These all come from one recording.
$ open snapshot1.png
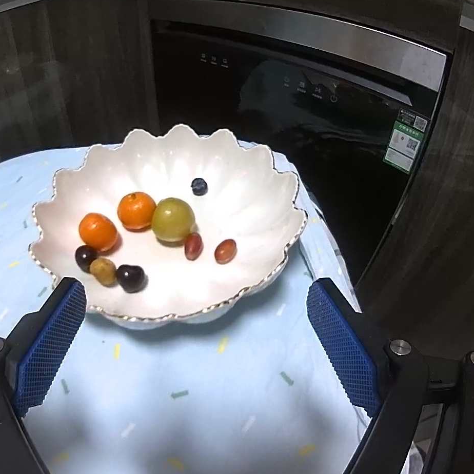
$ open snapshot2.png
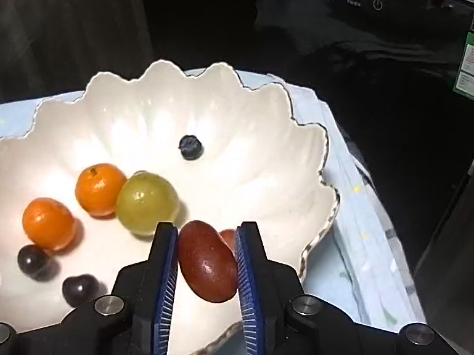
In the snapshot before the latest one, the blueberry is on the left.
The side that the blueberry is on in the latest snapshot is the left.
